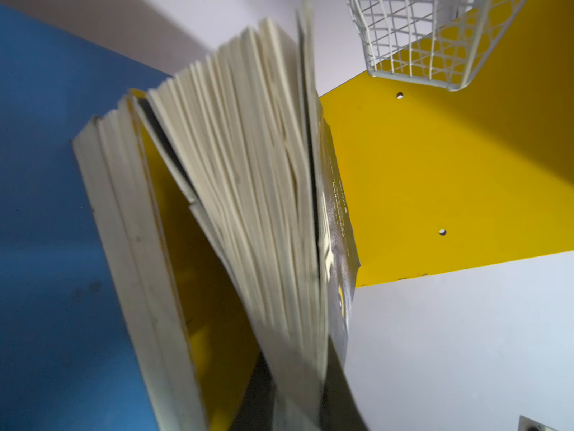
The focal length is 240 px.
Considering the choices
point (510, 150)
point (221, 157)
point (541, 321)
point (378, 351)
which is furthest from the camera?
point (378, 351)

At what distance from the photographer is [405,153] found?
0.225 m

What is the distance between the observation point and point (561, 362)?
0.458m

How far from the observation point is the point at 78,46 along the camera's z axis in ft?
0.368

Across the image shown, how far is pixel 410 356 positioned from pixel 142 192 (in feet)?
2.220

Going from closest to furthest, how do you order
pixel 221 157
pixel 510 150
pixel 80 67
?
pixel 221 157, pixel 80 67, pixel 510 150

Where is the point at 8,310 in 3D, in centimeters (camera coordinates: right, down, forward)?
(-8.5, 2.7, 7.6)

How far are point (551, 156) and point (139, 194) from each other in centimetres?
27.3

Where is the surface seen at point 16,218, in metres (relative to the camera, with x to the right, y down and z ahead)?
(-0.090, 0.001, 0.082)

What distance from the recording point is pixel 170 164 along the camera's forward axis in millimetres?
62

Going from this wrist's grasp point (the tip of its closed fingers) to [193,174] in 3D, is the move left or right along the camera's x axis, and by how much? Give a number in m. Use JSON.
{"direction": "left", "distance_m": 0.024}

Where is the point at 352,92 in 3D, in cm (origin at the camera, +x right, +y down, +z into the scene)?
(6.5, -11.3, 23.7)

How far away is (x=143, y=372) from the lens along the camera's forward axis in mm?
100

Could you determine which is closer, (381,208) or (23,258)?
(23,258)

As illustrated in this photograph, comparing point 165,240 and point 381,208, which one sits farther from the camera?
point 381,208

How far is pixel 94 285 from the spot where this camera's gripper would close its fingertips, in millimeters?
80

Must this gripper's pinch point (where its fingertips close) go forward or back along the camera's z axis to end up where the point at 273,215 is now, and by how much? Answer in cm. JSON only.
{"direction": "back", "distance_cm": 4.0}

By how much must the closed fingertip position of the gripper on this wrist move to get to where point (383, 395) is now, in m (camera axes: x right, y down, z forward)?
(0.242, 0.371, 0.511)

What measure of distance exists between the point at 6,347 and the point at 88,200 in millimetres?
49

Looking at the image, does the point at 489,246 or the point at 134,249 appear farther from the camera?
the point at 489,246

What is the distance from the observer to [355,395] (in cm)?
63.7

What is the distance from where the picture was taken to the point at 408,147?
22.3 centimetres

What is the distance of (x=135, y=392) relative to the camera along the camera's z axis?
0.322ft

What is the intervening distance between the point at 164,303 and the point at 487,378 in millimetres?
703

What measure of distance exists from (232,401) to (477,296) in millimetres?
598

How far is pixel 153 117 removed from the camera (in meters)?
0.061

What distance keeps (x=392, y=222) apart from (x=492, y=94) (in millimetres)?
125
